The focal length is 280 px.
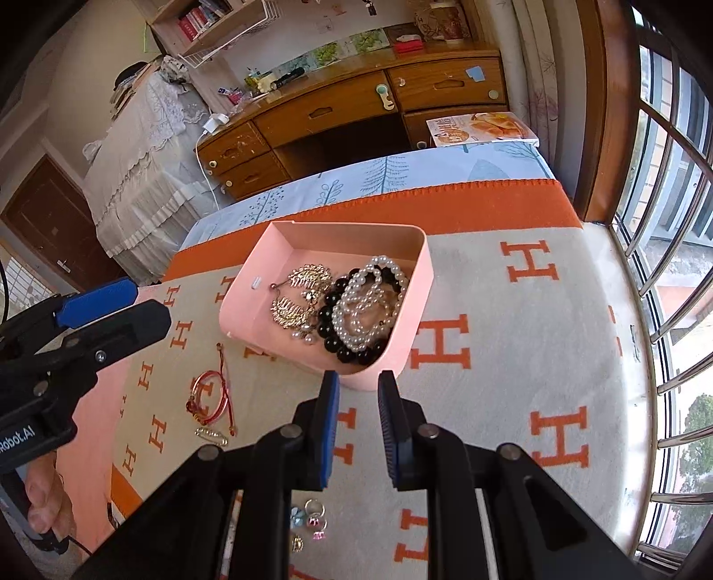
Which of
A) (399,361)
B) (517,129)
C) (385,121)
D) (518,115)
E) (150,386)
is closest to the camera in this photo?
(399,361)

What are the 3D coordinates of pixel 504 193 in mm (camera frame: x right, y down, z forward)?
(158, -122, 244)

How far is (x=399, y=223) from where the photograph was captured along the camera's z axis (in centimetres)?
27.7

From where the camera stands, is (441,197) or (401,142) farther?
(401,142)

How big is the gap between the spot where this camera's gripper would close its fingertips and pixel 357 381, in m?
0.049

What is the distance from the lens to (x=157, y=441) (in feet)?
0.855

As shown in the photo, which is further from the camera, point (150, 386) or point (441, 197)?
point (150, 386)

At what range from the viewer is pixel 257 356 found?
0.262 meters

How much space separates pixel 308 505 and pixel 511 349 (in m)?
0.197

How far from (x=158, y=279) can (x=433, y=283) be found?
6.981 feet

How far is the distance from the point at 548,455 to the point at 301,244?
0.309 m

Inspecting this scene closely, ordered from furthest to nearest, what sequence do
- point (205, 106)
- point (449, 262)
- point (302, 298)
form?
point (205, 106), point (302, 298), point (449, 262)

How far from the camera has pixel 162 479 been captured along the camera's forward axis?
0.748 feet

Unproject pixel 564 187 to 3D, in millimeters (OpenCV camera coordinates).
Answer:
(658, -382, 616)

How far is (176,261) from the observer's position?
463mm

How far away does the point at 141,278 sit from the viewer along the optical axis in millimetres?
1769

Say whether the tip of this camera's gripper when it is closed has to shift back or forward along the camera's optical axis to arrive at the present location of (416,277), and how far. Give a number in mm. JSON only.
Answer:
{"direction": "forward", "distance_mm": 57}

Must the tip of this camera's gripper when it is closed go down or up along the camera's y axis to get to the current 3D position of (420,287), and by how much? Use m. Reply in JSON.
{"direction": "up", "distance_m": 0.051}

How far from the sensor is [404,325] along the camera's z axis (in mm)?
183

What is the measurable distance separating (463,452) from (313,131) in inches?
38.80

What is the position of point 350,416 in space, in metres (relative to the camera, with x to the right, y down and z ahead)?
(-0.005, 0.084, 0.198)

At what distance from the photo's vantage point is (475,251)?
0.226 meters

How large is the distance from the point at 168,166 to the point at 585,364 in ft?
4.703

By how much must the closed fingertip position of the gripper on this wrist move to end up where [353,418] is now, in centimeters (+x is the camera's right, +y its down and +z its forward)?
(-0.4, 4.8, 6.7)

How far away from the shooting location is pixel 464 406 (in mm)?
171

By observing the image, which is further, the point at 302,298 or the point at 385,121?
the point at 385,121

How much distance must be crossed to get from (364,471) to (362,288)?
0.150m
